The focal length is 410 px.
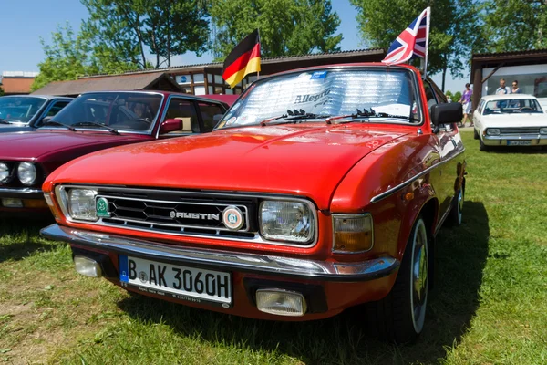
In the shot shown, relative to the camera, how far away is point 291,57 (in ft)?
62.4

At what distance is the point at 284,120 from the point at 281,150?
983 mm

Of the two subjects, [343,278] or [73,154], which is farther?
[73,154]

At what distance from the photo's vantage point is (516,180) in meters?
6.71

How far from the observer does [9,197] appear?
3.49 meters

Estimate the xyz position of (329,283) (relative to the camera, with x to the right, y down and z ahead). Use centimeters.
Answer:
(22, 39, 157)

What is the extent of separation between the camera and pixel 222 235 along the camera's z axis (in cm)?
174

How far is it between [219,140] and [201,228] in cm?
75

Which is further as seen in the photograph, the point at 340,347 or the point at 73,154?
the point at 73,154

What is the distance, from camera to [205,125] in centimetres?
534

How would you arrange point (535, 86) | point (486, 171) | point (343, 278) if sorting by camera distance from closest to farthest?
point (343, 278) → point (486, 171) → point (535, 86)

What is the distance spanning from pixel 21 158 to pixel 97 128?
3.37 feet

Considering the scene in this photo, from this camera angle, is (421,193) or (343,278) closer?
(343,278)

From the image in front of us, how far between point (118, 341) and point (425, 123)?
87.5 inches

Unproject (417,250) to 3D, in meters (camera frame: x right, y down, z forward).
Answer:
(0.75, 0.35, 2.11)

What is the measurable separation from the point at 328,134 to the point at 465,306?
1.36 m

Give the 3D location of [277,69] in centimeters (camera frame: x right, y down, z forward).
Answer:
(21, -571, 2059)

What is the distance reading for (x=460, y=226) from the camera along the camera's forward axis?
167 inches

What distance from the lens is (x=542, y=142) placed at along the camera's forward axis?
9602mm

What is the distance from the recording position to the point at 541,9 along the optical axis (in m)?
30.9

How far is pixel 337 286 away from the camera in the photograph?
1.58m

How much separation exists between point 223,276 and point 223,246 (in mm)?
133

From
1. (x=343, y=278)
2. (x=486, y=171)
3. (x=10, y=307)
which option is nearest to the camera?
(x=343, y=278)
